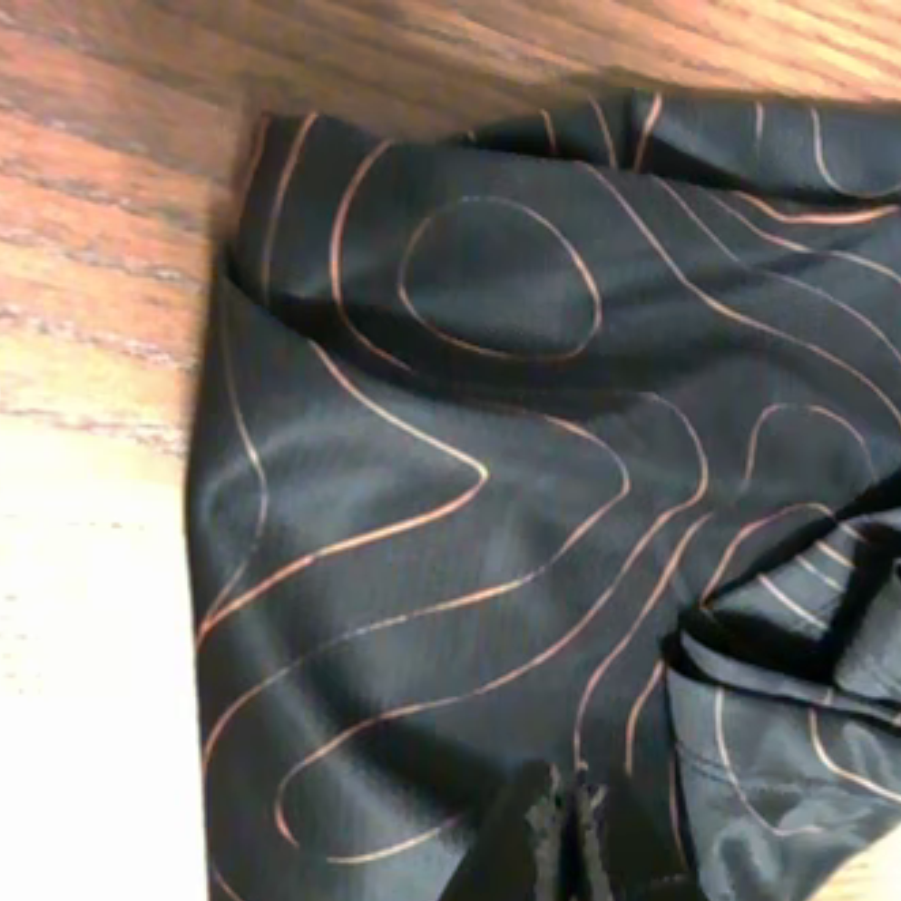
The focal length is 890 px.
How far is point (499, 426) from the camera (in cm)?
17.2
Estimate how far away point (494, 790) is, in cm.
19.5
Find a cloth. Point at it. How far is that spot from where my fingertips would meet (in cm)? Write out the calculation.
Where the fingertips would meet: at (563, 804), depth ≈ 9.5 cm
Cloth: at (817, 458), depth ≈ 20.4 cm
Forward = object depth - fingertip depth = 20.4 - 9.5 = 10.9 cm
Right of the fingertips ≈ 5.7 cm
Down from the fingertips ≈ -4.1 cm
Distance = √(forward² + right² + down²) = √(10.9² + 5.7² + (-4.1)²) = 13.0 cm
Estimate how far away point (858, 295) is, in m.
0.205
